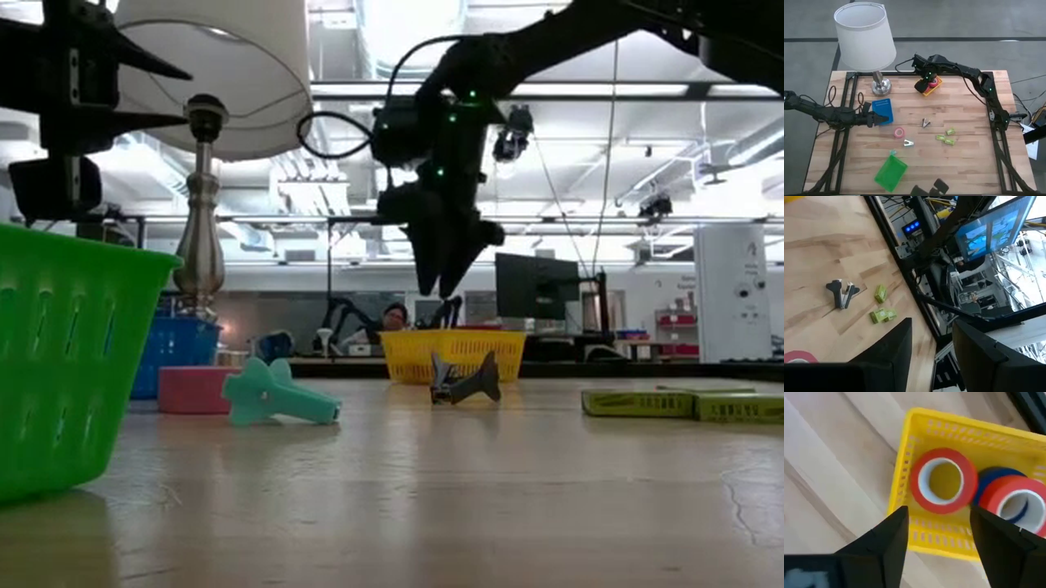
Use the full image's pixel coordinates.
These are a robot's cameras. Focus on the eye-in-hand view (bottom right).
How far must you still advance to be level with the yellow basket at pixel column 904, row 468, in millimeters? About 58 millimeters
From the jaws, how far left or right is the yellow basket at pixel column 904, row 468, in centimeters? 2.9 centimeters to the left
